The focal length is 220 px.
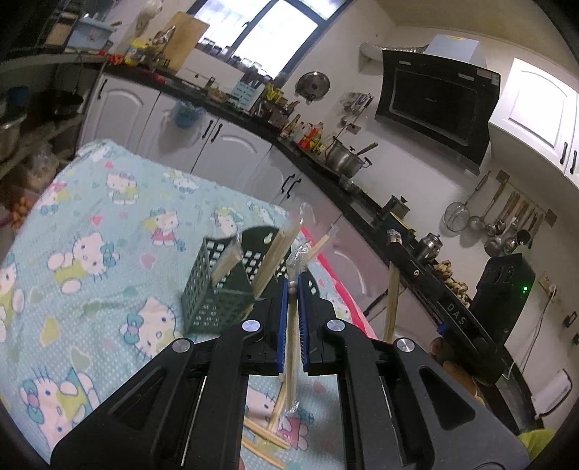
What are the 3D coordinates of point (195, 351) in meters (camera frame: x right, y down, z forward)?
(-0.030, 0.040, 0.060)

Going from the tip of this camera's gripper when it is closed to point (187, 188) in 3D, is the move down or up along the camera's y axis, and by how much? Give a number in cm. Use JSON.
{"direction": "up", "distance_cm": 15.2}

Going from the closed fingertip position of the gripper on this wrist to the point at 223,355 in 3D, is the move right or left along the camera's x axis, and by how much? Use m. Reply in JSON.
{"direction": "left", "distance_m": 0.019}

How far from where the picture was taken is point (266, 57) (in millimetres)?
1529

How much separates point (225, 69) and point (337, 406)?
2.04 metres

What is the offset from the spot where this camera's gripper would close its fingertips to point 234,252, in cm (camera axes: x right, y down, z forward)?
(-4.4, -1.7, 4.7)

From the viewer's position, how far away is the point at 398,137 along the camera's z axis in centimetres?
134.3

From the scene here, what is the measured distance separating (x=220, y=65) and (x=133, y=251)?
175.7 cm

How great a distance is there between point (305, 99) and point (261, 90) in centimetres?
43.0

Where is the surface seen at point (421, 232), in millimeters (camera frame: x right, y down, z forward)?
(747, 12, 1101)

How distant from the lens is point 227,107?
1375mm

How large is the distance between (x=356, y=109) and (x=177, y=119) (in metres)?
1.45

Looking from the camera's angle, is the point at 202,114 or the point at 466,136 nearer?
the point at 466,136

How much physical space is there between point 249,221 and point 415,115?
1258 millimetres

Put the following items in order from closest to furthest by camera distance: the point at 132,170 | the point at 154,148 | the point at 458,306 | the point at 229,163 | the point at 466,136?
the point at 458,306 → the point at 132,170 → the point at 466,136 → the point at 154,148 → the point at 229,163

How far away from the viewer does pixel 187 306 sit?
278 millimetres

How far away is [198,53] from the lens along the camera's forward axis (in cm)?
123.3

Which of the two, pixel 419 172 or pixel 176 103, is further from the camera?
pixel 419 172

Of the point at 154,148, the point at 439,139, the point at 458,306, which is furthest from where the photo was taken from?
the point at 154,148

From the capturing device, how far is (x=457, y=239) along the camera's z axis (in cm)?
92.6

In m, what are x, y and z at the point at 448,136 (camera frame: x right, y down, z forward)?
(0.906, -0.534, 0.942)

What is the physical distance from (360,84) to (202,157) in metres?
1.62

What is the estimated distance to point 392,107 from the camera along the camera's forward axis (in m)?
1.27

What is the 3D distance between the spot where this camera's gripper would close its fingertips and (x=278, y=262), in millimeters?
117

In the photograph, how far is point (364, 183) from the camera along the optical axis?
4.908 feet

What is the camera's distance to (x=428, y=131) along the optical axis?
3.495 feet

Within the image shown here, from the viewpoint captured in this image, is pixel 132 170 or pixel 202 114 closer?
pixel 132 170
